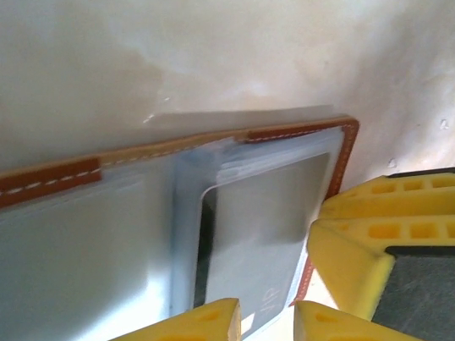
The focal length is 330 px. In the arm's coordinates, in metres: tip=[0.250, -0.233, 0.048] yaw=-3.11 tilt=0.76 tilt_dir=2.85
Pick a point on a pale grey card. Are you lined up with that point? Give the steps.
Pale grey card: pixel (263, 226)
Spot straight below the gripper: (219, 265)
Gap right in the image ≈ 0.019 m
Gap up in the image ≈ 0.004 m
Image right, in the arm's axes = (cos(yaw), sin(yaw)) = (cos(-3.11), sin(-3.11)) = (-1.000, -0.032)
Image up, in the arm's axes = (-sin(yaw), cos(yaw)) = (0.032, -1.000)
Move = gap right × image right + gap up × image up = 0.019 × (-1.000, -0.032) + 0.004 × (0.032, -1.000) = (-0.019, -0.005) m
Target = tip + move = (0.250, -0.233) + (-0.019, -0.005) = (0.231, -0.238) m
Length of the move = √((-0.019)² + (-0.005)²) = 0.01965 m
Lined up (within 0.02 m)? 0.01965 < 0.02, so yes
